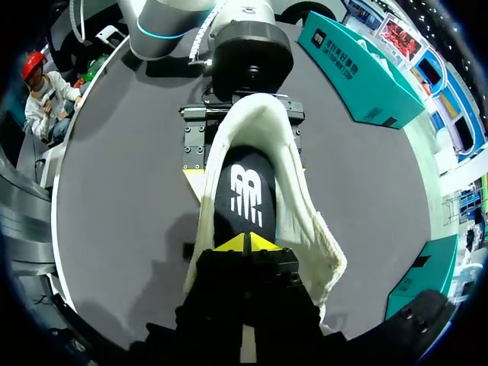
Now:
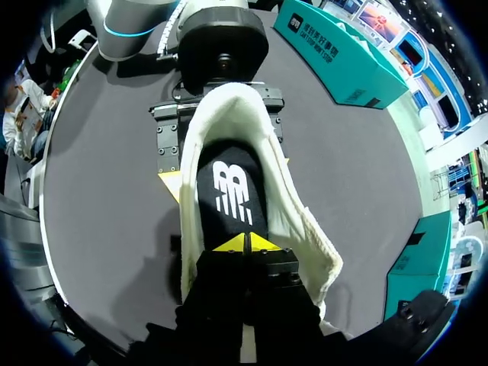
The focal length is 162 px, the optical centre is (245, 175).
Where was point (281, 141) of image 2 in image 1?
[300, 152]
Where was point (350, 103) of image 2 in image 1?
[367, 121]
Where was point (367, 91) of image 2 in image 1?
[385, 110]
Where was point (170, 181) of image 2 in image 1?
[193, 177]
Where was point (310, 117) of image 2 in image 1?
[329, 131]
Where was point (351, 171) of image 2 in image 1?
[364, 187]
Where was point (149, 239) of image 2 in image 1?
[162, 231]
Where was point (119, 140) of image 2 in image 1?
[144, 135]
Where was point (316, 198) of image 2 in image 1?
[328, 210]
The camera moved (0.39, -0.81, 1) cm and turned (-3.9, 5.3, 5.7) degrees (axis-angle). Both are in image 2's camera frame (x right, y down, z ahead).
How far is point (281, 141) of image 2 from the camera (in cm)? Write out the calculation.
In image 1: (300, 152)
Lens distortion: small
Without the rotation = (300, 152) rotated by (3.9, -5.3, -5.7) degrees = (281, 137)
Parallax in y = 137 - 141 = -4 px, too small to triangulate
Estimated depth ≈ 15.3 cm
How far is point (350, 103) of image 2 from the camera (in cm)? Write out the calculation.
In image 1: (367, 121)
Lens distortion: too large to triangulate
Estimated depth ≈ 28.7 cm
